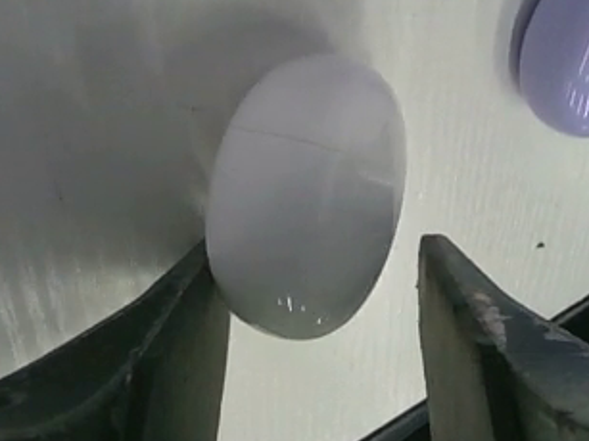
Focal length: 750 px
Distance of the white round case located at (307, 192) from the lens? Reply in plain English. Maybe 11 cm.
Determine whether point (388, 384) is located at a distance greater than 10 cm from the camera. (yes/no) yes
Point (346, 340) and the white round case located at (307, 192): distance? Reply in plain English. 10 cm or so.
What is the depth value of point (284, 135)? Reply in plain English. The depth is 11 cm.
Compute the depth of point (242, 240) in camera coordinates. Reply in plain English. It's 11 cm away.
